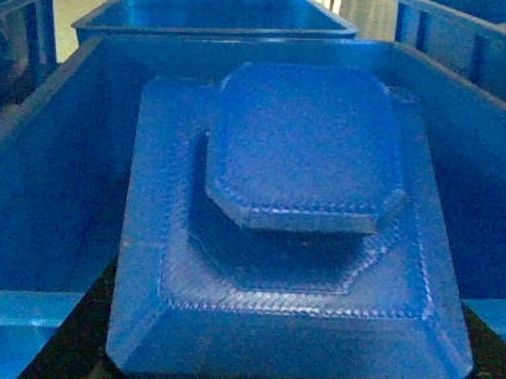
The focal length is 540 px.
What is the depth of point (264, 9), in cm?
96.2
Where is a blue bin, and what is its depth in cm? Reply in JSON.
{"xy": [172, 13], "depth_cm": 96.1}
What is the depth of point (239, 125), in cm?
6.5
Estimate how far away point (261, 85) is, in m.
0.072
